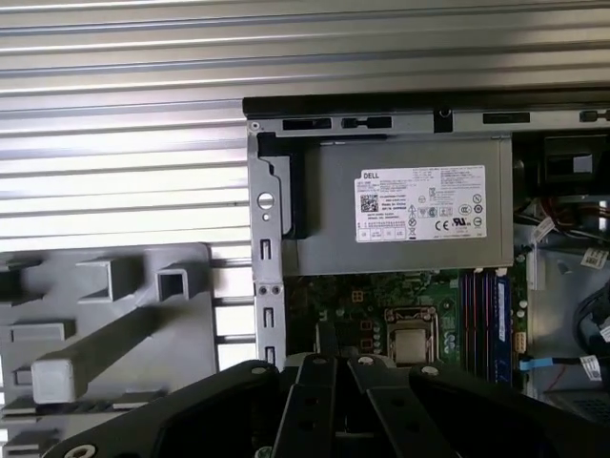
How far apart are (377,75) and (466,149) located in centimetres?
18.0

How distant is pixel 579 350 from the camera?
0.385 metres

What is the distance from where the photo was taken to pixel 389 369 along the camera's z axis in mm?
115

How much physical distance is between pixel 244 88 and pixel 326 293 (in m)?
0.216

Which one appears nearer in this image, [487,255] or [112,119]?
[487,255]

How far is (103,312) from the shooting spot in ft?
1.231

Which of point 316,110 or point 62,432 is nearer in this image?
point 316,110

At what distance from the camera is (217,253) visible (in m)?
0.379

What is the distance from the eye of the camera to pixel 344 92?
36.7 cm

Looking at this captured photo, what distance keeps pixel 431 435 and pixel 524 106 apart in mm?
198

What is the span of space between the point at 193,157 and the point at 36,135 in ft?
0.527

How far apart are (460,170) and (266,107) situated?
11.8cm

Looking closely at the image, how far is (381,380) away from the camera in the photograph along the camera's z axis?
0.106 m

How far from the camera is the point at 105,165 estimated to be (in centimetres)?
37.5

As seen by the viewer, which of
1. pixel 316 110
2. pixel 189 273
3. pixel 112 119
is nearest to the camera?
pixel 316 110

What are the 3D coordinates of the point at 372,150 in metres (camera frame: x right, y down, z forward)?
(0.039, -0.048, 0.220)

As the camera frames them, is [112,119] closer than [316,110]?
No

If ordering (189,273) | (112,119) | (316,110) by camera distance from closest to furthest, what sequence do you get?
(316,110)
(189,273)
(112,119)

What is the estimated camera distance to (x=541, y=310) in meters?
0.385

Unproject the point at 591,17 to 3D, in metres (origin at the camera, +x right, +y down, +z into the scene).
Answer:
(0.276, -0.208, 0.361)

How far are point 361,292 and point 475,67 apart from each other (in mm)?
245

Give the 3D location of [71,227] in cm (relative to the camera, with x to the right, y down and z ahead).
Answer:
(-23.7, -0.6, 37.9)

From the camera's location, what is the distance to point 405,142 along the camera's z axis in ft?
0.721
